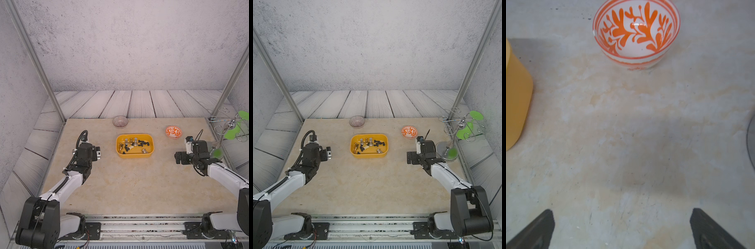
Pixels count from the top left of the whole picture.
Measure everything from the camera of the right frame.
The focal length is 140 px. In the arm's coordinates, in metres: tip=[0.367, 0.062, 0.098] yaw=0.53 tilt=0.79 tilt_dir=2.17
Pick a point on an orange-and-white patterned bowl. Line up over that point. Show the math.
Orange-and-white patterned bowl: pixel (635, 31)
Spot straight below the gripper: (628, 196)
Offset right in the image ≈ 0.014 m
Offset up in the image ≈ 0.233 m
Image right, in the arm's axes = (cos(yaw), sin(yaw)) = (cos(0.53), sin(0.53)) = (0.863, 0.506)
Image up, in the arm's axes = (-sin(yaw), cos(yaw)) = (-0.506, 0.863)
Move = offset right * image right + offset up * image up = 0.014 * (0.863, 0.506) + 0.233 * (-0.506, 0.863) = (-0.106, 0.208) m
New position = tip + move = (0.367, 0.062) + (-0.106, 0.208) = (0.261, 0.270) m
Distance to move = sqrt((-0.106)^2 + 0.208^2) = 0.233 m
Lined up before the move (within 0.02 m)? 0.233 >= 0.02, so no
